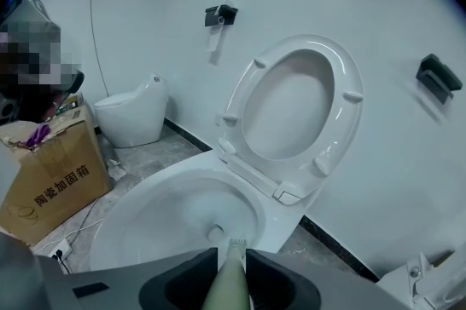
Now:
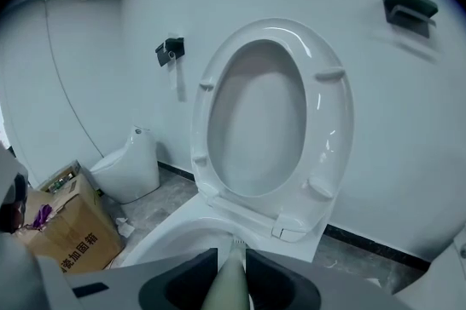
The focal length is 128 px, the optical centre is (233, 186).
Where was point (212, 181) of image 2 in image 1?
[233, 141]
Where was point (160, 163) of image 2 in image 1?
[165, 118]
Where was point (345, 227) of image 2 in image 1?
[318, 223]
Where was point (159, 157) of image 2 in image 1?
[166, 112]
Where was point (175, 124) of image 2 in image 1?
[195, 85]
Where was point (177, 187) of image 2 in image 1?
[176, 146]
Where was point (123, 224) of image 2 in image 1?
[114, 167]
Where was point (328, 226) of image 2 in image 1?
[305, 216]
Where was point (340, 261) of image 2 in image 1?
[307, 251]
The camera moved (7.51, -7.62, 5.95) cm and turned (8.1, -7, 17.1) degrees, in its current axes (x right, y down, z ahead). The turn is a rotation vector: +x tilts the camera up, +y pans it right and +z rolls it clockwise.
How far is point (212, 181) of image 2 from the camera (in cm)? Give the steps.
Same point in image 1: (233, 141)
Lens distortion: small
With the camera's turn undone = (233, 141) rotated by (-8.1, 7, -17.1) degrees = (238, 160)
Disparity in x = 238 - 212 = 26 px
Pixels from centre = 238 - 233 = 5 px
Depth = (focal length × move right - pixels from centre × move ahead) / disparity = (128 × 7.51 - 5 × 5.95) / 26 = (961.28 - 29.75) / 26 = 931.53 / 26 = 35.8 cm
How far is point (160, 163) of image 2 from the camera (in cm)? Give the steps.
Same point in image 1: (165, 118)
Lens distortion: too large to triangulate
Depth by eye ≈ 151.6 cm
